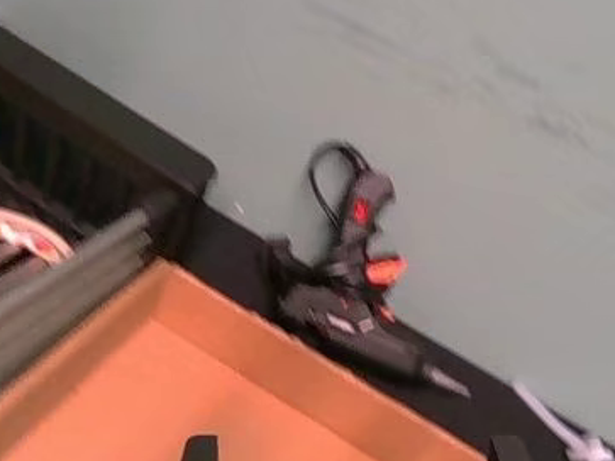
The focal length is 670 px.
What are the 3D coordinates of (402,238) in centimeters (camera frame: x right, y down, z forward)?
(6.0, 0.5, 42.1)

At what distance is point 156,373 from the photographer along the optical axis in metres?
0.34

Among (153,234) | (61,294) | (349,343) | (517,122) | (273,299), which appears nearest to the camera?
(61,294)

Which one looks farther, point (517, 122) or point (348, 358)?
point (348, 358)

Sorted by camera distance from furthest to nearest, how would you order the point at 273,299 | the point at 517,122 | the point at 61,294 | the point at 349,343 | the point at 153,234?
the point at 273,299, the point at 349,343, the point at 517,122, the point at 153,234, the point at 61,294

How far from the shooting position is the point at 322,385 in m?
0.34

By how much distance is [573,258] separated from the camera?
0.38 meters

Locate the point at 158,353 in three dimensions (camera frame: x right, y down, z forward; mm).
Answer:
(-79, 65, 354)

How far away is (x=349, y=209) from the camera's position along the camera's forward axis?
389 mm

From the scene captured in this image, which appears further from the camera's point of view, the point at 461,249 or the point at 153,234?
the point at 461,249

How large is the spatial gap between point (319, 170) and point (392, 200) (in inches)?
2.14

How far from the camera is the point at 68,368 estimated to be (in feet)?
0.97

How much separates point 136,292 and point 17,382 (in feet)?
0.25

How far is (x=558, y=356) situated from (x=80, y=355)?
284 mm

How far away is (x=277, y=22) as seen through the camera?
0.40 m

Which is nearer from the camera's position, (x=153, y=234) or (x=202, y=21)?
(x=153, y=234)

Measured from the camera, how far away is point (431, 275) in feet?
1.39

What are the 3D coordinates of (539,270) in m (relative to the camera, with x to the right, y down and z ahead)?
(0.138, 0.024, 0.392)

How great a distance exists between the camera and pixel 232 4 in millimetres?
404

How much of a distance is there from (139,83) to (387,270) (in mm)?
211

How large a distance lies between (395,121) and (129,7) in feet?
0.62

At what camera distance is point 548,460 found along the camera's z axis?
398 millimetres

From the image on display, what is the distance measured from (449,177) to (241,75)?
0.14 meters
